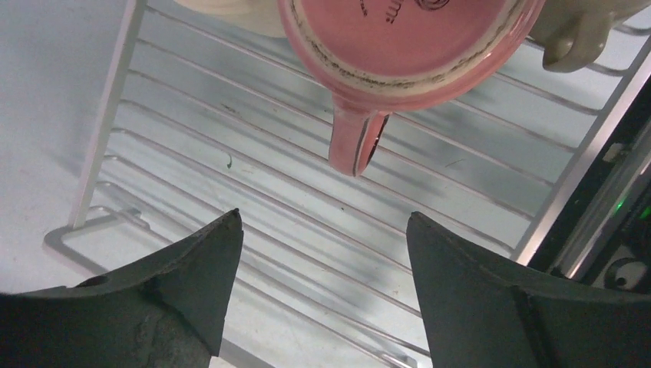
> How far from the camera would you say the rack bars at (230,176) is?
11.7 inches
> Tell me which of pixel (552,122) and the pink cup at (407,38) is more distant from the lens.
Pixel (552,122)
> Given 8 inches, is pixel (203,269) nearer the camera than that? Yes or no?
Yes
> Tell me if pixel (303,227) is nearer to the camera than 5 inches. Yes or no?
No
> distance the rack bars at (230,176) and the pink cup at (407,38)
9.0 inches
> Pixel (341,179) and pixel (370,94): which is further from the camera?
Pixel (341,179)
